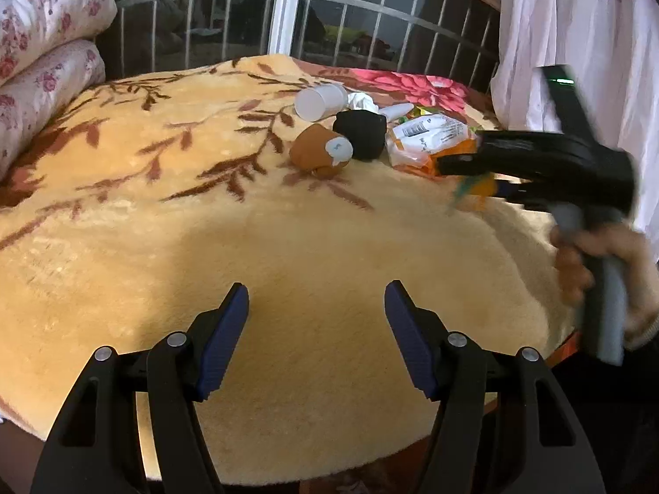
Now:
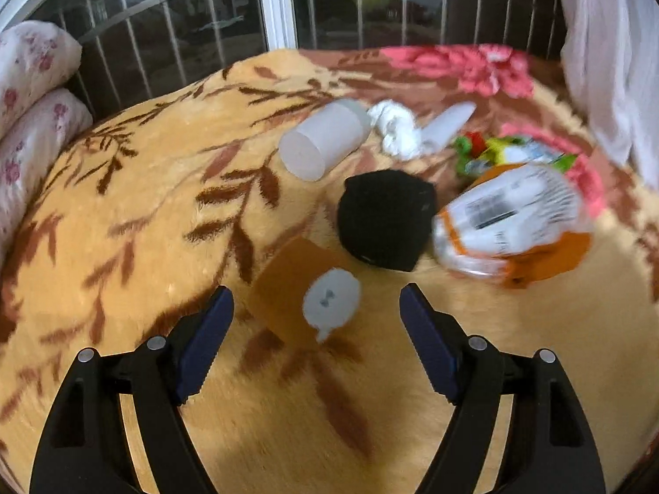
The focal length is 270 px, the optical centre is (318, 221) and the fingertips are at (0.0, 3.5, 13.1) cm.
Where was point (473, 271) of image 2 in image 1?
[408, 159]
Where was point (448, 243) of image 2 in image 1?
[394, 146]
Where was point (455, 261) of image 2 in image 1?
[397, 154]
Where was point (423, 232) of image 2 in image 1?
[380, 139]
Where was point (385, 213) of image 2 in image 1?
[361, 127]
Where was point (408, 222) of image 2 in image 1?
[373, 133]
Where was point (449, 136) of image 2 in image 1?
[395, 114]
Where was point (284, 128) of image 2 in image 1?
[288, 99]
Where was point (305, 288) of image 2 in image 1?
[326, 140]
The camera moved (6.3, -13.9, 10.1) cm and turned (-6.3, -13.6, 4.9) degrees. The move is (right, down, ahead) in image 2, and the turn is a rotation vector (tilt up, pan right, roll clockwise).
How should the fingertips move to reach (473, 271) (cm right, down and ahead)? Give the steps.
In image 1: (408, 159)
Lens distortion: too large to triangulate
Depth ≈ 13.9 cm
Right of the camera ≈ 9.3 cm
Down from the camera ≈ 3.0 cm
Offset = (right, down, depth) - fingertips = (9.3, 3.0, 13.9) - (0.0, 3.5, 13.1) = (9.3, -0.5, 0.8) cm
Between the fingers? no
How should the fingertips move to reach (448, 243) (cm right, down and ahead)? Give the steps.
In image 1: (394, 146)
Lens distortion: too large to triangulate
Depth ≈ 14.5 cm
Right of the camera ≈ 7.7 cm
Down from the camera ≈ 1.3 cm
Offset = (right, down, depth) - fingertips = (7.7, 1.3, 14.5) - (0.0, 3.5, 13.1) = (7.7, -2.2, 1.4) cm
Between the fingers? no
